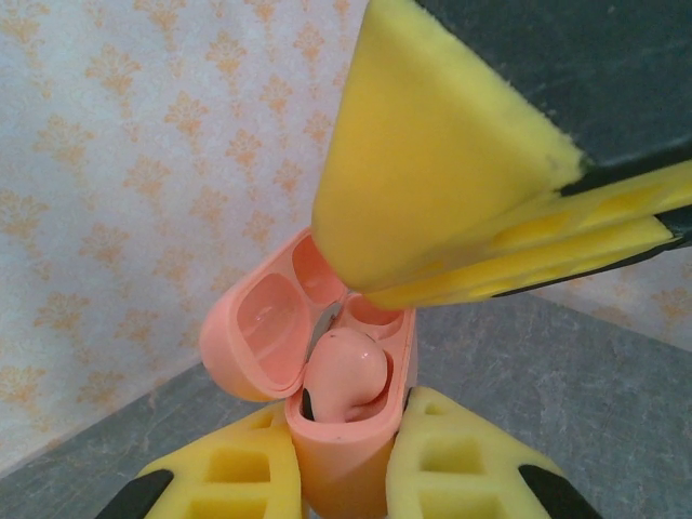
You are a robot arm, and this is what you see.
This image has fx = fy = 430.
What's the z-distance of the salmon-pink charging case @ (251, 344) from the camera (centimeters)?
7.5 centimeters

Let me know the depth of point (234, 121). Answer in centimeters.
58.7 centimeters

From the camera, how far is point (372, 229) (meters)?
0.061 meters

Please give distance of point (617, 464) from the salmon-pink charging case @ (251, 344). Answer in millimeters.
528 millimeters

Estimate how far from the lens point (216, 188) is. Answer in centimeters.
59.9 centimeters

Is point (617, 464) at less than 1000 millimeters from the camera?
yes

